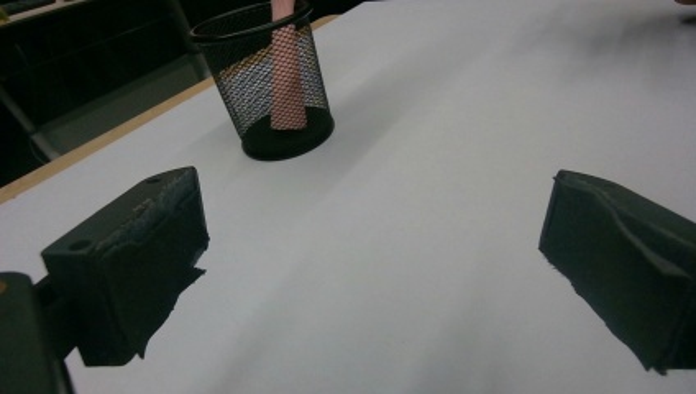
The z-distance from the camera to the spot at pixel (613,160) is 0.221 m.
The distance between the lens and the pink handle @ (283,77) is 0.256 m.
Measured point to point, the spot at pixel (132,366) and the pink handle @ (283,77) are 0.196 m apart.
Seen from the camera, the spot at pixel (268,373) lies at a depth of 0.155 m.
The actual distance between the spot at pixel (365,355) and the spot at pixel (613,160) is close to 0.195 m.
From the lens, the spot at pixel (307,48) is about 0.260 m away.
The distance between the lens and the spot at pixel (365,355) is 0.153 m.
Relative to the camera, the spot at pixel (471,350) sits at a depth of 0.147 m.
